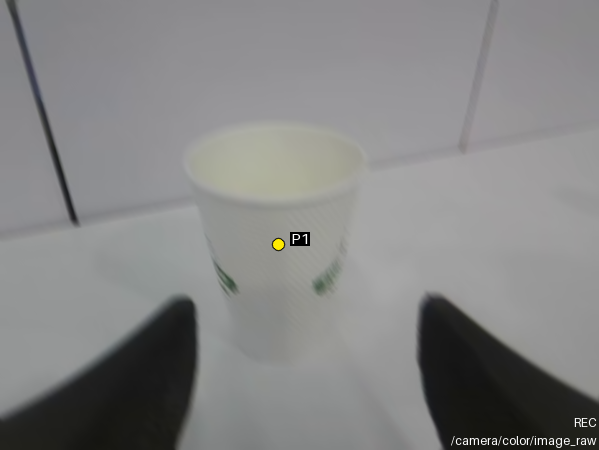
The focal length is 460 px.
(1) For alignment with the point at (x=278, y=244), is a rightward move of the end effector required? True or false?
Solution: False.
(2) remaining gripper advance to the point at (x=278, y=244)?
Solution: Around 10.1 centimeters.
